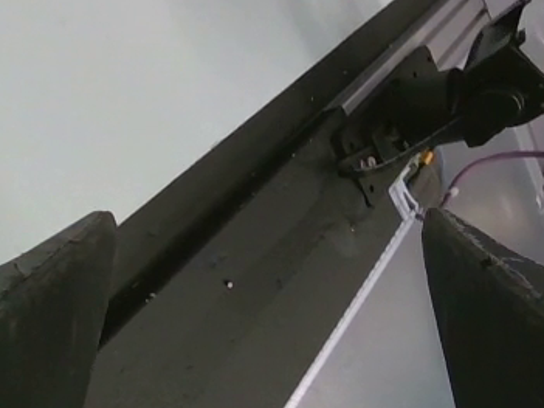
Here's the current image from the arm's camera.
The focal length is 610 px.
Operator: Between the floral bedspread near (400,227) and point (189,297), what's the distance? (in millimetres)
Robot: I don't see any floral bedspread in this image.
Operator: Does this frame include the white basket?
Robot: no
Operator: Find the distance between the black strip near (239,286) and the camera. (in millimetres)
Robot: about 379 mm
